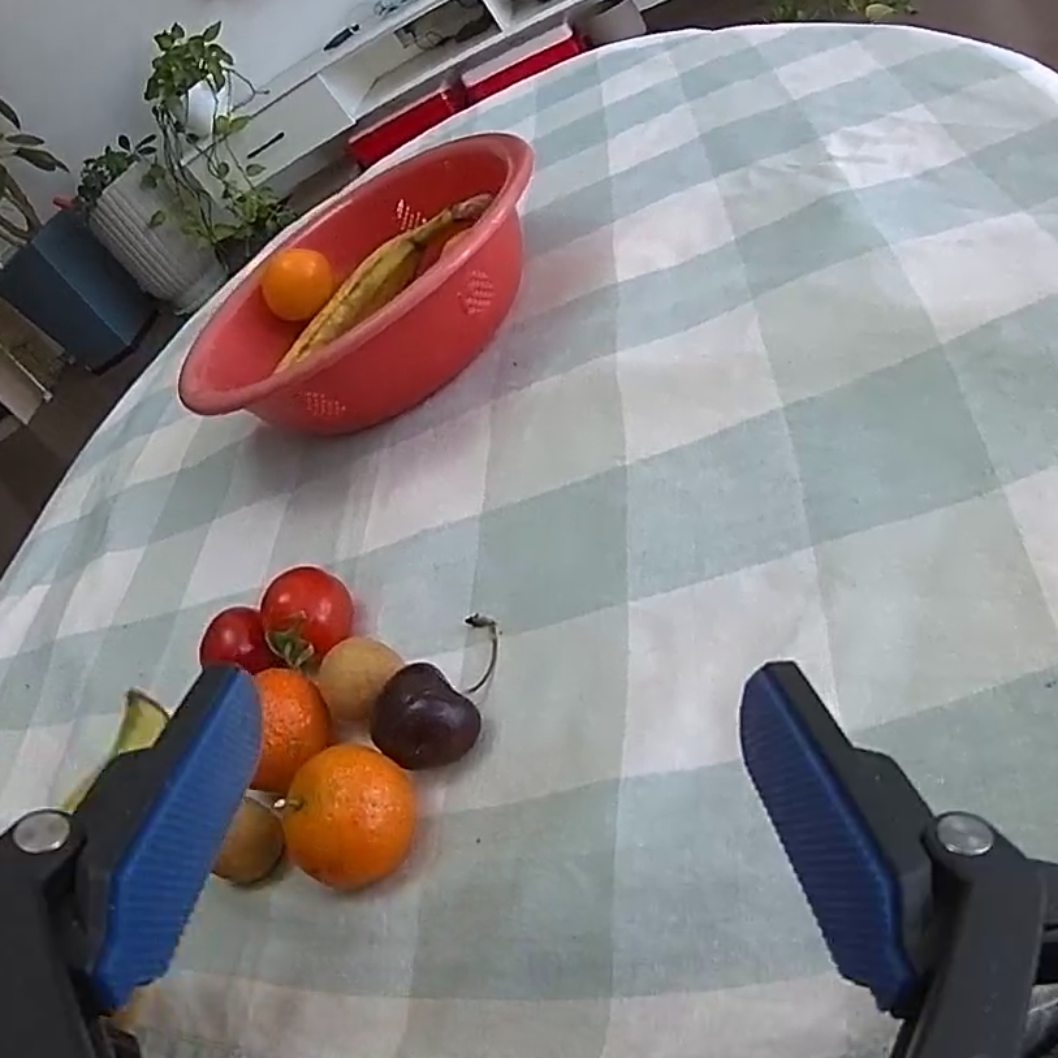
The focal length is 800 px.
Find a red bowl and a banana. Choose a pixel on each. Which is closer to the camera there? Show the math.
Red bowl: pixel (445, 316), depth ≈ 30.2 cm
Banana: pixel (388, 268), depth ≈ 39.6 cm
Compare the depths: 30.2 < 39.6
Closer to the camera: red bowl
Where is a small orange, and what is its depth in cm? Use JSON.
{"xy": [345, 803], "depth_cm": 18.5}
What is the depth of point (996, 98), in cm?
27.3
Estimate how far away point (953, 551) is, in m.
0.169
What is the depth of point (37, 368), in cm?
288.5
